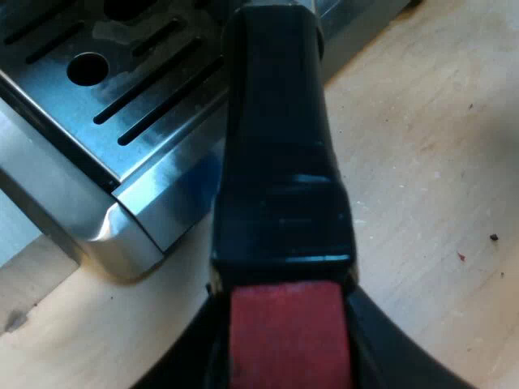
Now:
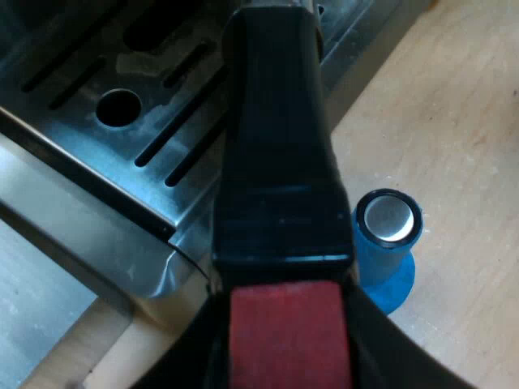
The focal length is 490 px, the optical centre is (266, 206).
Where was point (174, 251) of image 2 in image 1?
[116, 203]
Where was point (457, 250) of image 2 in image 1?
[388, 242]
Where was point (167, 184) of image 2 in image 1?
[119, 143]
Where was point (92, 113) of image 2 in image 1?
[63, 71]
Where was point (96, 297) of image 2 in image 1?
[40, 233]
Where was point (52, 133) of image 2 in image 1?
[24, 84]
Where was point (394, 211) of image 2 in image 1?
hidden
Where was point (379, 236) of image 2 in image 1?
hidden
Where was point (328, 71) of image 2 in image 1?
hidden
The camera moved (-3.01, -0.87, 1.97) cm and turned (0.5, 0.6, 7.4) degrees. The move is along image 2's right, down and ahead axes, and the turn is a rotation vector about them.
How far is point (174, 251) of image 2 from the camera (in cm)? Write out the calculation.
Same point in image 1: (116, 203)
Lens distortion: small
Without the rotation = (116, 203) rotated by (-0.5, -0.6, -7.4) degrees = (112, 227)
Shift in x = 112 - 174 = -62 px
Pixels from centre = 112 - 266 = -154 px
Depth = (focal length * move right - pixels from centre * move ahead) / shift = (490 * (-3.01) - (-154) * 1.97) / (-62) = (-1474.9 - (-303.38)) / (-62) = -1171.52 / (-62) = 18.9 cm
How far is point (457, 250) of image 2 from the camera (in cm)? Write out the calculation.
Same point in image 1: (388, 242)
Lens distortion: small
Without the rotation = (388, 242) rotated by (-0.5, -0.6, -7.4) degrees = (387, 231)
Shift in x = 387 - 457 = -70 px
Pixels from centre = 387 - 266 = 121 px
Depth = (focal length * move right - pixels from centre * move ahead) / shift = (490 * (-3.01) - 121 * 1.97) / (-70) = (-1474.9 - 238.37) / (-70) = -1713.27 / (-70) = 24.5 cm
